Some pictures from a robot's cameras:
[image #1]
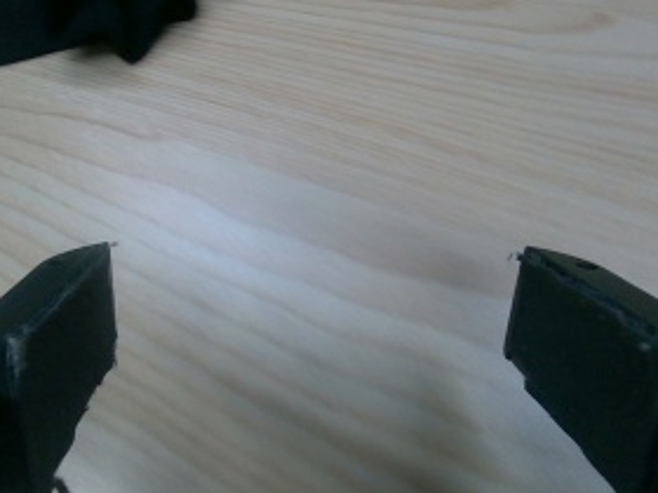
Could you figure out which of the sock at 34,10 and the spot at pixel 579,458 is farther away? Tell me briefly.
That's the sock at 34,10.

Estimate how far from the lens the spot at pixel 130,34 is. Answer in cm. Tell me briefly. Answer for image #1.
Maybe 17.9cm.

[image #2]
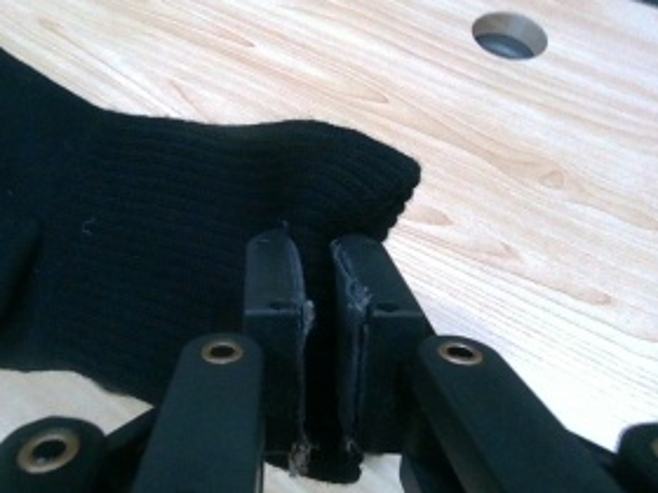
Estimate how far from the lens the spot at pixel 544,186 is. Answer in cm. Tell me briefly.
Maybe 30.1cm.

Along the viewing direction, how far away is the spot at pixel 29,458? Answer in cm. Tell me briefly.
It's about 5.3cm away.

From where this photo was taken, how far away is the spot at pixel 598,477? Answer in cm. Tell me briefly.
Somewhere near 5.3cm.

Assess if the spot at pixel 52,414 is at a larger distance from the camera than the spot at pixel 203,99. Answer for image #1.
Nope

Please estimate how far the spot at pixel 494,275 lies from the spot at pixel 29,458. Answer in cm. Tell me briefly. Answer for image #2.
I get 24.4cm.

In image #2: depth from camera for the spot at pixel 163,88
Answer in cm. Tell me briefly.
Depth: 31.1cm.

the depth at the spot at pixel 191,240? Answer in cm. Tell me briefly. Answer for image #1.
It's 14.6cm away.

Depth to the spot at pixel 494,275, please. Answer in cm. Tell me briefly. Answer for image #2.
Roughly 26.7cm.

